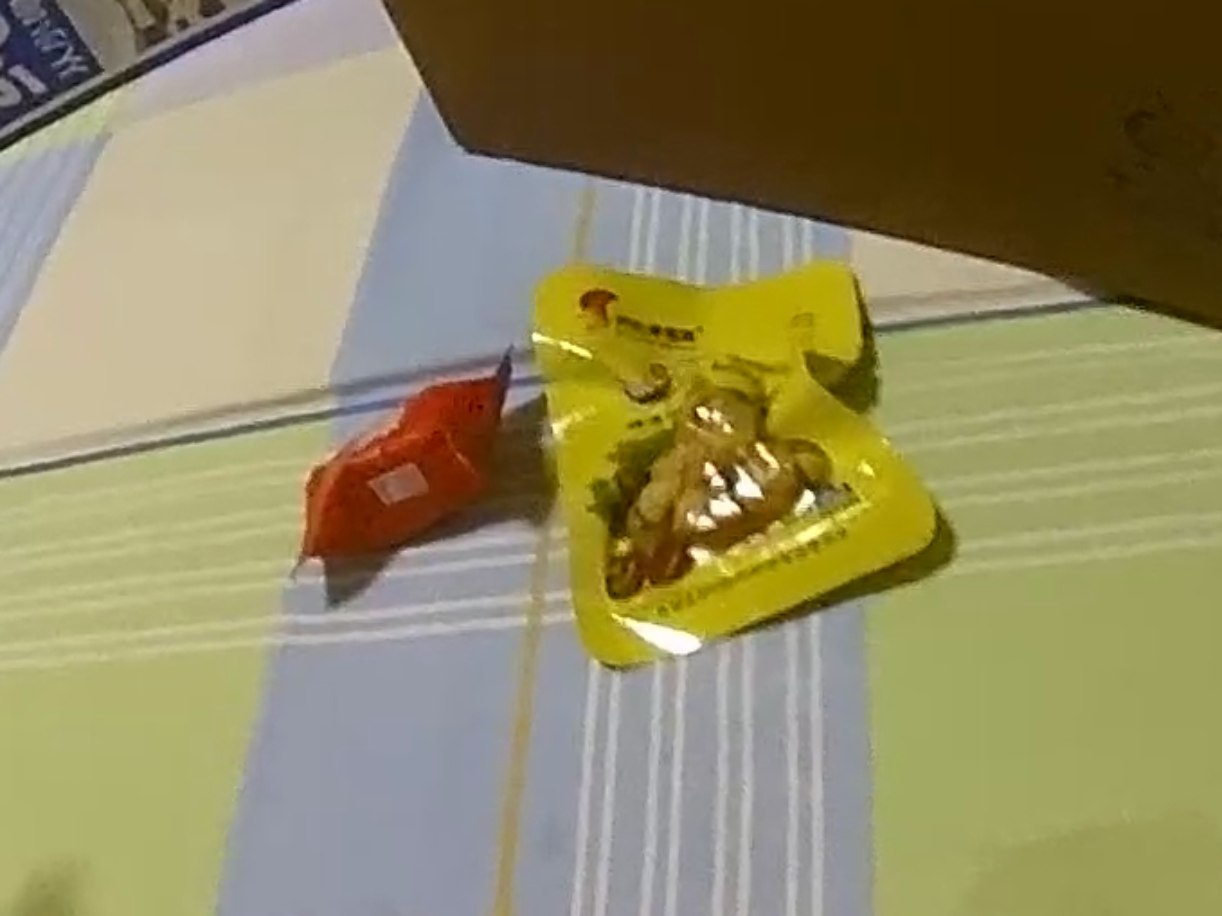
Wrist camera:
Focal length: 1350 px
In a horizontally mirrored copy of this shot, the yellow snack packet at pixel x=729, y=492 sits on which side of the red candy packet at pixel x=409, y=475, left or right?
Left.
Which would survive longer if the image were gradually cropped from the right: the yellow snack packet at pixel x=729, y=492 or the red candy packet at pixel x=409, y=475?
The red candy packet.
